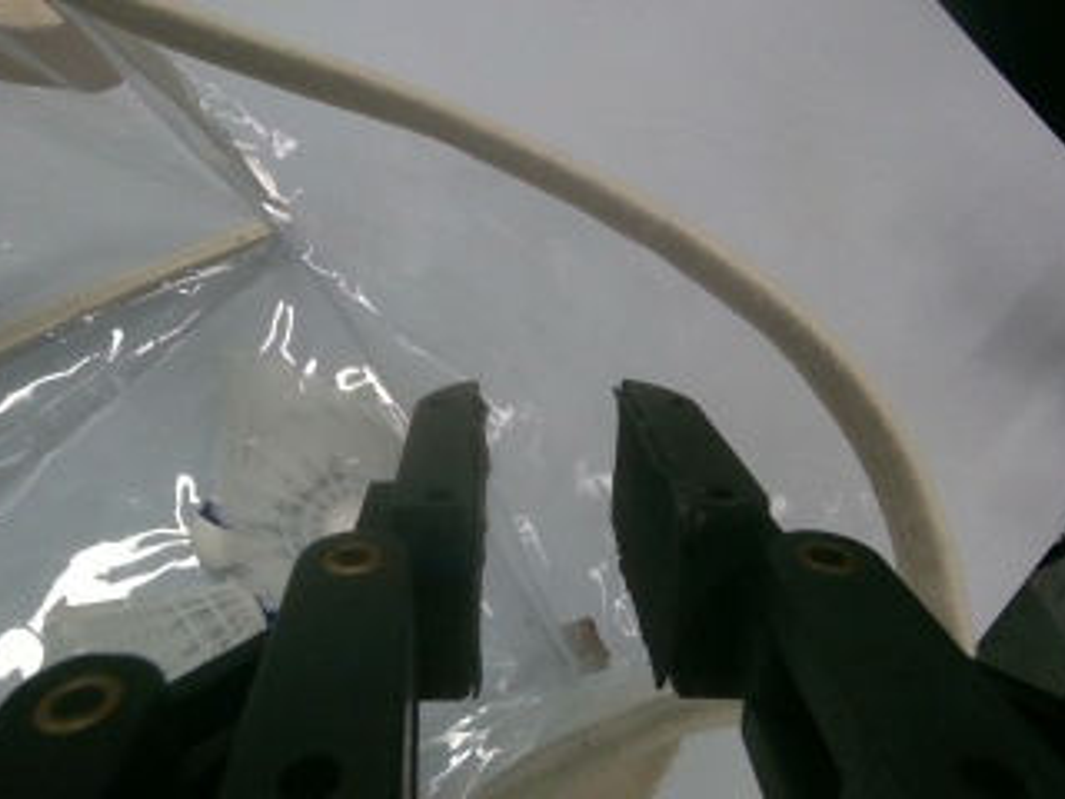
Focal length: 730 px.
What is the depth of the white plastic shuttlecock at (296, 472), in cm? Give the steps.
Physical size ≈ 8.9 cm
Opposite edges: (258, 592), (325, 383)
Size in the image = √((325 − 258)² + (592 − 383)²) = 219 px
Distance = focal length × physical size ÷ size in the image = 730 × 8.9 ÷ 219 = 29.7 cm
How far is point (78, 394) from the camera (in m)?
0.281
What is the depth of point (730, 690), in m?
0.079
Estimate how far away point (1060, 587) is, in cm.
132.9
